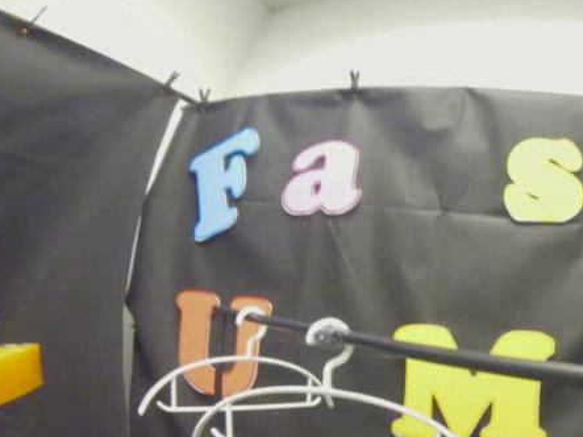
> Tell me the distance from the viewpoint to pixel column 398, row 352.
It's about 369 millimeters away.
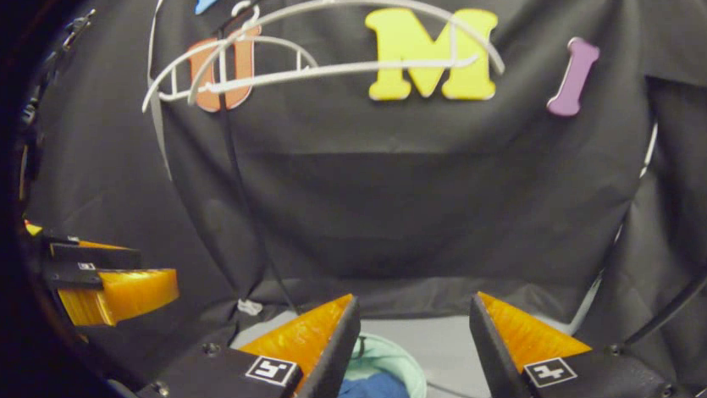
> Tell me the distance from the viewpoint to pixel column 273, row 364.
It's about 70 millimeters away.
